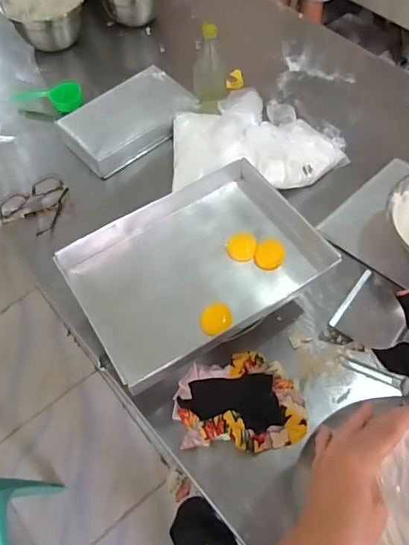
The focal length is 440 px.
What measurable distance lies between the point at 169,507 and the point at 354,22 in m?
2.54

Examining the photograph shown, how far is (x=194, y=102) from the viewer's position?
0.90 meters

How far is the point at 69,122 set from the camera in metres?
0.92

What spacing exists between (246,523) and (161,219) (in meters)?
0.43

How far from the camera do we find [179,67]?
1.20m

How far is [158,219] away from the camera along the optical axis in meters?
0.69

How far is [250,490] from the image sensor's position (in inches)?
22.39

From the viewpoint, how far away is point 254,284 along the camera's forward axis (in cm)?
65.4

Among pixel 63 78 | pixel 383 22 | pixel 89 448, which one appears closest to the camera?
pixel 63 78

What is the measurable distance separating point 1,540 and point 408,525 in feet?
2.47

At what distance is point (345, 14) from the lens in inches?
95.76

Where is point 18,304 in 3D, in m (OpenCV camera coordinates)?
(-0.663, 0.114, 1.570)

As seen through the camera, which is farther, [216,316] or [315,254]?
[315,254]

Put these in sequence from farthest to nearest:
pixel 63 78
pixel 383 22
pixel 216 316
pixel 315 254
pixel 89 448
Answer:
pixel 383 22
pixel 89 448
pixel 63 78
pixel 315 254
pixel 216 316

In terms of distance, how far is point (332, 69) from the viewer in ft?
3.39

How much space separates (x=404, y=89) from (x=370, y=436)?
905 millimetres

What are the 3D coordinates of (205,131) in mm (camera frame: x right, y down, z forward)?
(1, -270, 853)

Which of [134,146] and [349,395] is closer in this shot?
[349,395]

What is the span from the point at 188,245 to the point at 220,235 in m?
0.05

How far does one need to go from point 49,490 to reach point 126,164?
36.44 inches

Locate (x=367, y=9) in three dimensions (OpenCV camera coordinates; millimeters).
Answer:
(852, -1379, 2341)

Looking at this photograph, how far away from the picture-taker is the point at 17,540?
1.14 metres

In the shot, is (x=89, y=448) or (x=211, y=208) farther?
(x=89, y=448)
